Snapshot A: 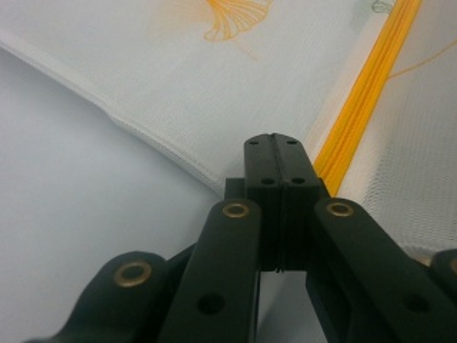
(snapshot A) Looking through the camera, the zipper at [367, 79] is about 12.8cm away.
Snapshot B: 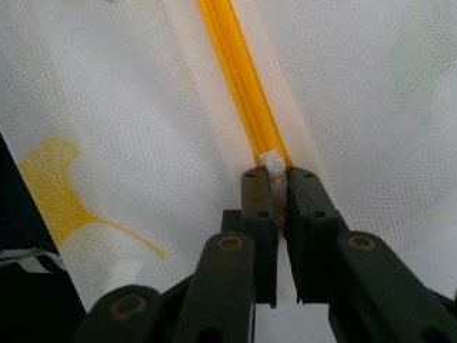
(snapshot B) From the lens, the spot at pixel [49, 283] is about 28.0cm away.
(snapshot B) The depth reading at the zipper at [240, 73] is 11.8cm.
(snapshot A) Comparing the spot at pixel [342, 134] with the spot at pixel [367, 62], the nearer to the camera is the spot at pixel [342, 134].
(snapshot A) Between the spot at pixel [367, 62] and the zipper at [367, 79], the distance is 1.3cm.
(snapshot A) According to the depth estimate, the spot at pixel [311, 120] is 12.3cm from the camera.
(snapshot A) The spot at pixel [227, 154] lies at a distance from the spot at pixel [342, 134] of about 4.2cm.
